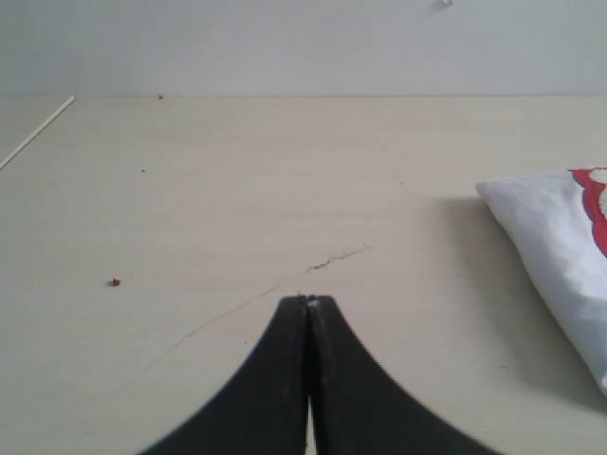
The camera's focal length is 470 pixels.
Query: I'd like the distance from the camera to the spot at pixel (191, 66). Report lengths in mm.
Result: Roughly 642 millimeters from the viewpoint.
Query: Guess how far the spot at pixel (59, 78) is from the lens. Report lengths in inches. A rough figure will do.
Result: It's about 26 inches away.
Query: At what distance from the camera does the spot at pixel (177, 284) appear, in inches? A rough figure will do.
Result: Its depth is about 14 inches.
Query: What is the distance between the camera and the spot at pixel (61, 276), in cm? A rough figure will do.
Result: The camera is 38 centimeters from the spot at pixel (61, 276).
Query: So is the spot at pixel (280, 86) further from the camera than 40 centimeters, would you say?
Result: Yes.
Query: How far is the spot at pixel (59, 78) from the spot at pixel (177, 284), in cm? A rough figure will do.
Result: I get 45 centimeters.
